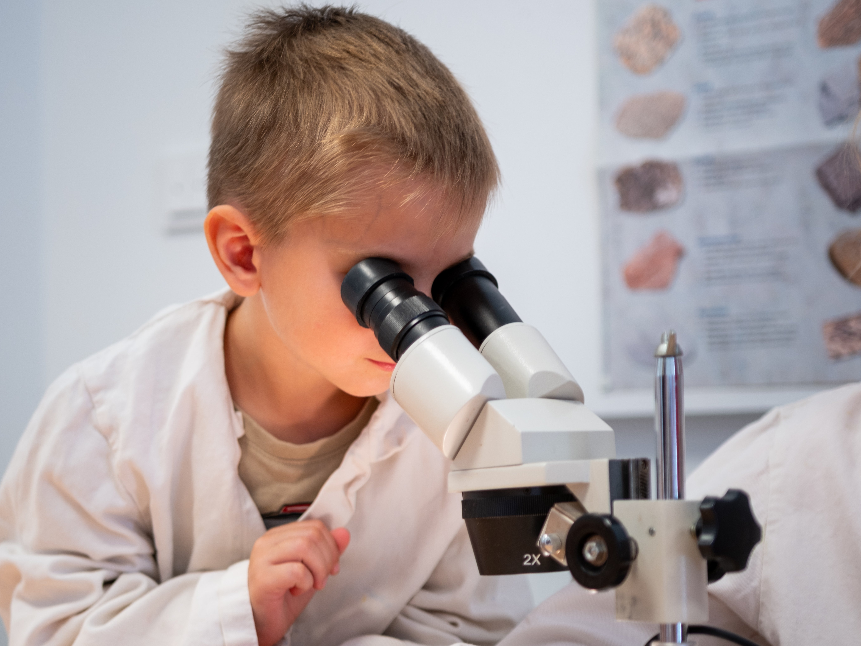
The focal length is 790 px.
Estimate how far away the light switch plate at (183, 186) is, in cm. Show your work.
Endpoints: (183, 149), (184, 233)
True size ~ 15.0 cm
Size in pixels = sqrt((184 - 183)**2 + (233 - 149)**2) = 84 px
Depth = focal length * true size / size in pixels = 790 * 15.0 / 84 = 141.1 cm
